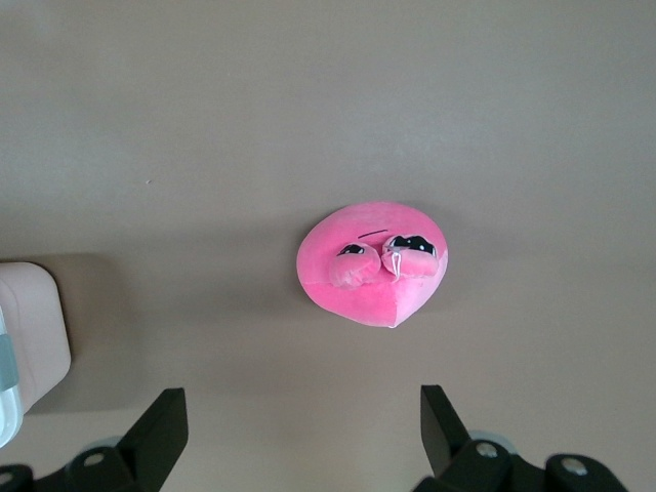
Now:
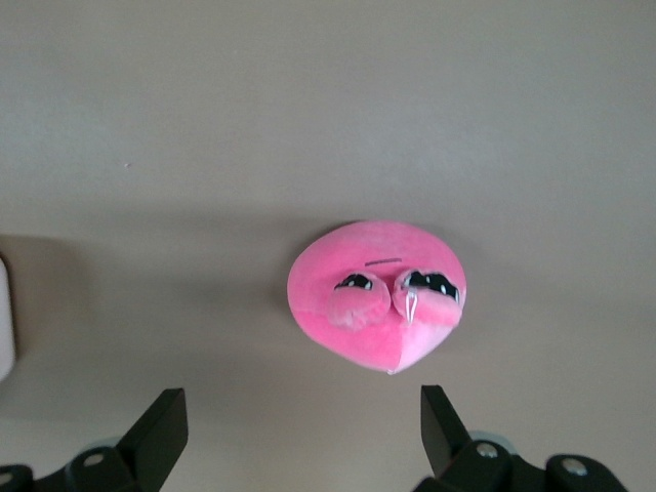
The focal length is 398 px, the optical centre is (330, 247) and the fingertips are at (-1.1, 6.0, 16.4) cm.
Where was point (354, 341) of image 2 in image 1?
[356, 302]
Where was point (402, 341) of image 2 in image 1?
[395, 296]
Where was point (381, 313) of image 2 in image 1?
[374, 271]
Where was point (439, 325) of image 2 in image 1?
[420, 276]
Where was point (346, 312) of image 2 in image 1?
[345, 272]
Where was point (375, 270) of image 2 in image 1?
[366, 240]
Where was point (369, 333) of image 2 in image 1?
[367, 292]
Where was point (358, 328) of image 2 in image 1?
[356, 285]
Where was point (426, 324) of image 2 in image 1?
[411, 276]
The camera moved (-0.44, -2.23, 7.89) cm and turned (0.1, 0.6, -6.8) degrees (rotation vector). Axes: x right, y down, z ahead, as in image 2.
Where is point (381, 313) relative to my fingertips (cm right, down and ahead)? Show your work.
In image 1: (374, 271)
Lens distortion: small
With the camera's turn undone = (374, 271) rotated by (-0.1, -0.6, 6.8) degrees = (367, 276)
Parallax in y = 276 - 313 = -37 px
Pixels from centre = 276 - 247 = 29 px
Depth = (focal length * move down - pixels from centre * move ahead) / parallax = (398 * (-2.23) - 29 * 7.89) / (-37) = (-887.54 - 228.81) / (-37) = -1116.35 / (-37) = 30.2 cm
Right of the camera = (x - centre x) * depth / focal length = (381 - 330) * 30.2 / 398 = 3.9 cm
Down from the camera = (y - centre y) * depth / focal length = (313 - 247) * 30.2 / 398 = 5.0 cm
From the fingertips = (right, down, depth) - fingertips = (3.9, 5.0, 30.2) - (-1.1, 6.0, 16.4) = (5.0, -1.0, 13.8) cm
Between the fingers? no
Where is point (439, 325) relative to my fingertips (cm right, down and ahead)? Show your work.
In image 1: (420, 276)
Lens distortion: small
With the camera's turn undone = (420, 276) rotated by (-0.1, -0.6, 6.8) degrees = (412, 287)
Parallax in y = 287 - 325 = -38 px
Pixels from centre = 287 - 247 = 40 px
Depth = (focal length * move down - pixels from centre * move ahead) / parallax = (398 * (-2.23) - 40 * 7.89) / (-38) = (-887.54 - 315.6) / (-38) = -1203.14 / (-38) = 31.7 cm
Right of the camera = (x - centre x) * depth / focal length = (439 - 330) * 31.7 / 398 = 8.7 cm
Down from the camera = (y - centre y) * depth / focal length = (325 - 247) * 31.7 / 398 = 6.2 cm
From the fingertips = (right, down, depth) - fingertips = (8.7, 6.2, 31.7) - (-1.1, 6.0, 16.4) = (9.8, 0.2, 15.3) cm
Between the fingers? no
